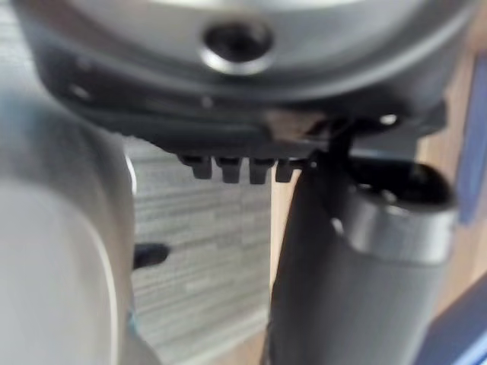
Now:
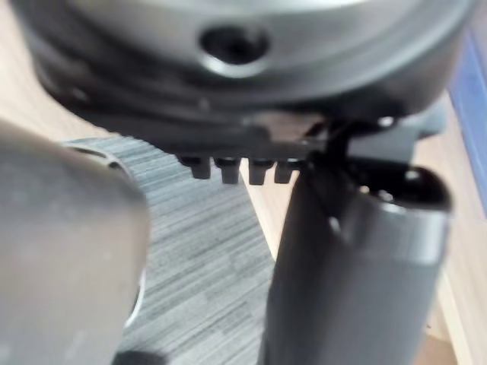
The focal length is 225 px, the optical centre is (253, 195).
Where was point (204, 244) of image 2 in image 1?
hidden
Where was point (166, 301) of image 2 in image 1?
[189, 206]
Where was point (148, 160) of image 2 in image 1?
hidden
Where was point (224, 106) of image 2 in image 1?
on the gripper
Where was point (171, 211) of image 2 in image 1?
hidden
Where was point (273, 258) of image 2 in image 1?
[274, 202]
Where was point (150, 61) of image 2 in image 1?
on the gripper
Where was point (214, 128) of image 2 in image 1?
on the gripper
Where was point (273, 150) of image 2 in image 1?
on the gripper
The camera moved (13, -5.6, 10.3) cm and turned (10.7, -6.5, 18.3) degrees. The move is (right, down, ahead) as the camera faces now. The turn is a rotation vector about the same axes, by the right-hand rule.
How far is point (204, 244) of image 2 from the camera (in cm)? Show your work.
In image 1: hidden, so can't triangulate
Estimated depth ~ 57.0 cm
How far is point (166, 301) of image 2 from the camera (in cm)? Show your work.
In image 1: (189, 206)
Lens distortion: small
Without the rotation = (189, 206) rotated by (-10.7, 6.5, -18.3) degrees = (227, 264)
Disparity in x = 227 - 166 = 61 px
Pixels from centre = 227 - 253 = -26 px
Depth = (focal length * move right - pixels from centre * move ahead) / disparity = (225 * 13 - (-26) * 10.3) / 61 = (2925 - (-267.8)) / 61 = 3192.8 / 61 = 52.3 cm
